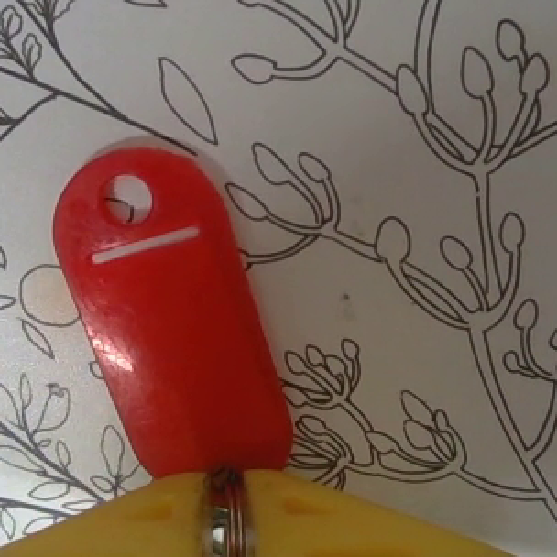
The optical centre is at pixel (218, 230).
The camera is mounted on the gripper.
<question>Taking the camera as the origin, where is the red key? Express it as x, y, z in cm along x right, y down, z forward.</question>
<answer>(-0.6, 1.2, 9.0)</answer>
